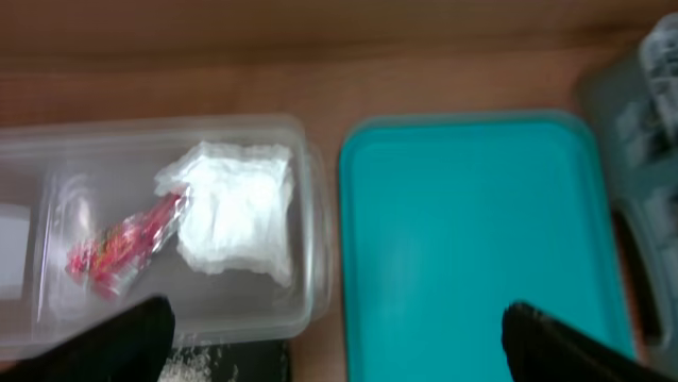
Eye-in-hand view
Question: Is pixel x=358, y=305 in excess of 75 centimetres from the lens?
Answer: No

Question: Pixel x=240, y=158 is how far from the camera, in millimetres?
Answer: It's about 354 millimetres away.

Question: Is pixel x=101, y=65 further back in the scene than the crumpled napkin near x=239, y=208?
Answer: Yes

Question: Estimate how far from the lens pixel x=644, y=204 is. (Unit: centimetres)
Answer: The camera is 37.1 centimetres from pixel x=644, y=204.

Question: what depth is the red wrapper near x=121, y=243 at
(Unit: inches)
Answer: It's 14.0 inches away.

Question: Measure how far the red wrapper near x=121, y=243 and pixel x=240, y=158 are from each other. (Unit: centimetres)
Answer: The distance is about 15.3 centimetres.

